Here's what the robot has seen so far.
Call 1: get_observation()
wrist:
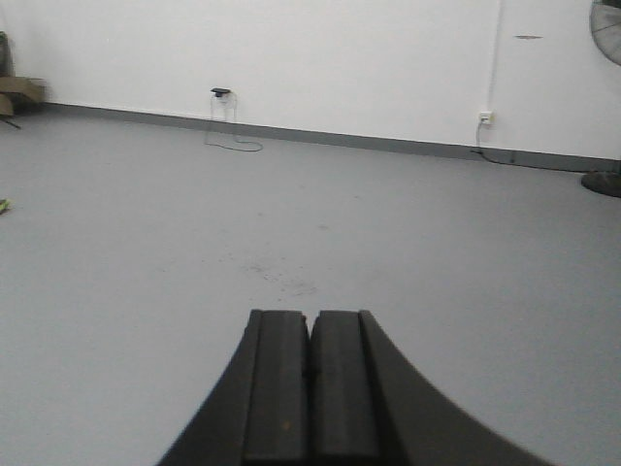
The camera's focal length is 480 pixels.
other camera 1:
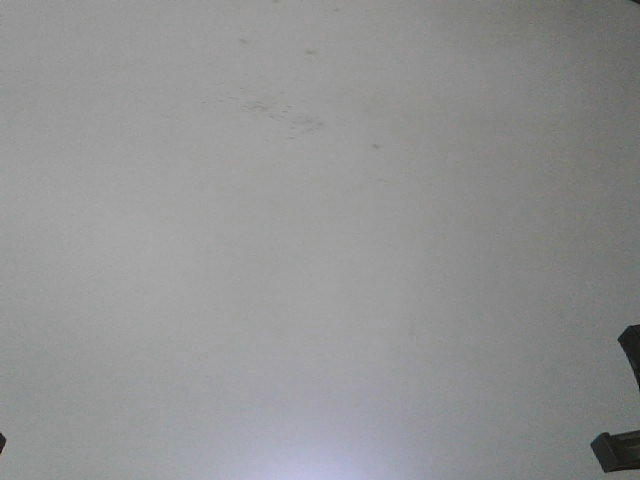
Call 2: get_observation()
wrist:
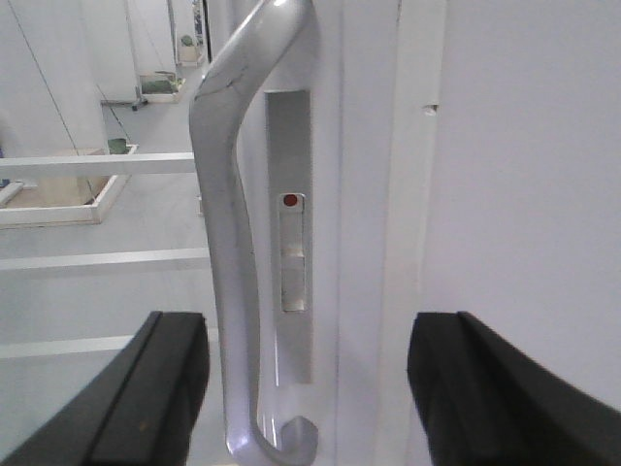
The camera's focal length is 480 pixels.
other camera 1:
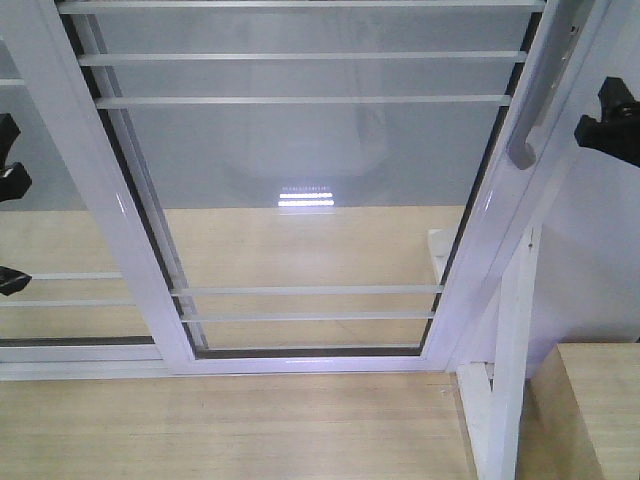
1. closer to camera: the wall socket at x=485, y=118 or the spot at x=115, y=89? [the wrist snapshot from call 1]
The wall socket at x=485, y=118.
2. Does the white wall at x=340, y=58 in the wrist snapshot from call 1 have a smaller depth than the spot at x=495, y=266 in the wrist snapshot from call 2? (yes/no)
No.
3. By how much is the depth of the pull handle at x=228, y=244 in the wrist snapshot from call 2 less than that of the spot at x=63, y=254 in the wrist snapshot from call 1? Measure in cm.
182 centimeters.
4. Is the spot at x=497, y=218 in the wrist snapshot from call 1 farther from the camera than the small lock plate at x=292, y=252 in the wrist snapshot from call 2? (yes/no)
Yes.
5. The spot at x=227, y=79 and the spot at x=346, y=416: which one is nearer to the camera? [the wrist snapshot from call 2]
The spot at x=227, y=79.
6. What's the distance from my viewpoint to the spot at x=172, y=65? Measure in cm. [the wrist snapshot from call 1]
Approximately 399 centimeters.
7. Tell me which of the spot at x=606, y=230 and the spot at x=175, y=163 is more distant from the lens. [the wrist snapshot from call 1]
The spot at x=175, y=163.
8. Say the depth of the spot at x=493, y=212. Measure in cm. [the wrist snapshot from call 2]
Approximately 31 centimeters.
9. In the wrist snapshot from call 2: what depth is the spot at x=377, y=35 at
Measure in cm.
Approximately 26 centimeters.
